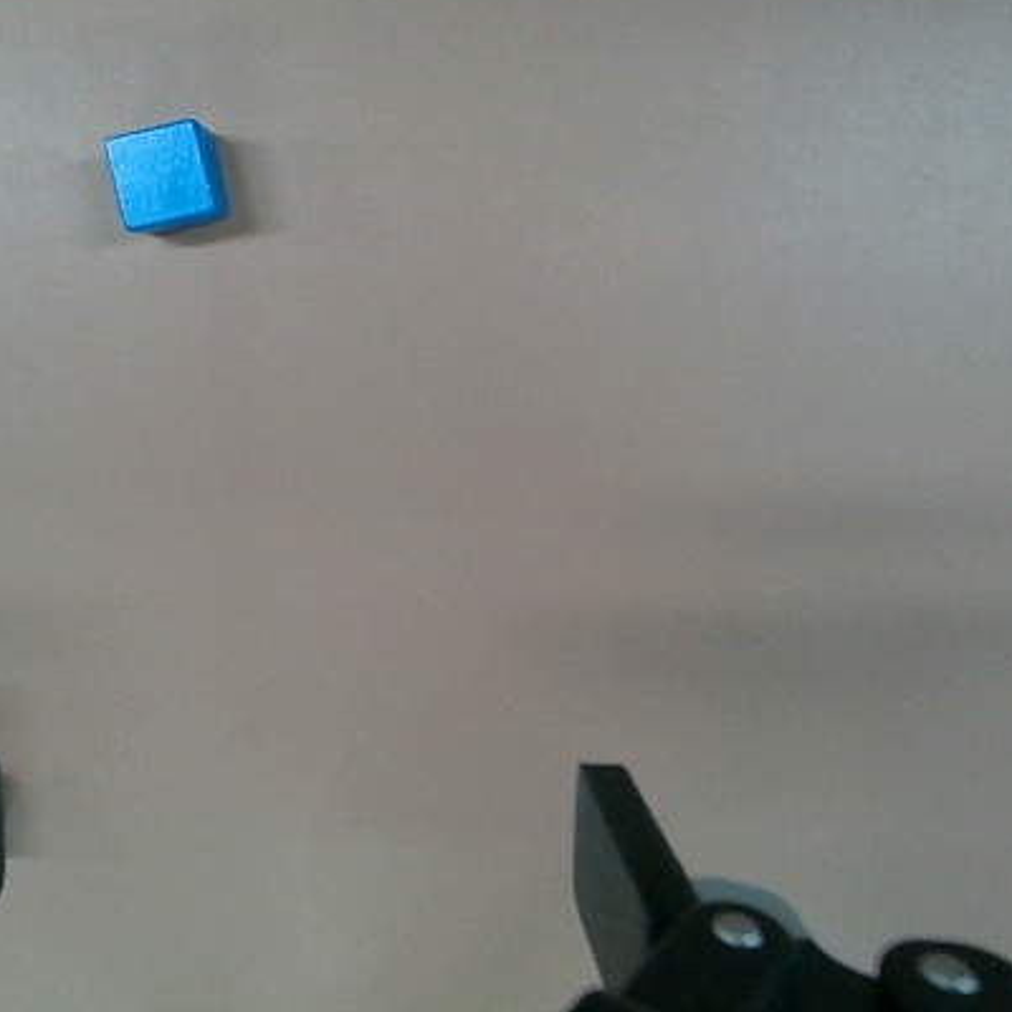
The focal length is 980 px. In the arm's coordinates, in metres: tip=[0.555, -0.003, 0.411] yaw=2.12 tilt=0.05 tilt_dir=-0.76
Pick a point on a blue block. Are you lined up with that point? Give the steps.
Blue block: at (168, 163)
Spot straight below the gripper: (374, 442)
Error right in the image ≈ -0.104 m
Error up in the image ≈ 0.153 m
Image right, in the arm's axes = (cos(yaw), sin(yaw)) = (cos(2.12), sin(2.12)) = (-0.522, 0.853)
Image up, in the arm's axes = (-sin(yaw), cos(yaw)) = (-0.853, -0.522)
Move = error right × image right + error up × image up = -0.104 × (-0.522, 0.853) + 0.153 × (-0.853, -0.522) = (-0.076, -0.169) m
New position = tip + move = (0.555, -0.003) + (-0.076, -0.169) = (0.479, -0.172) m
Length of the move = √((-0.076)² + (-0.169)²) = 0.185 m
Lined up (within 0.02 m)? 0.185 ≥ 0.02, so no
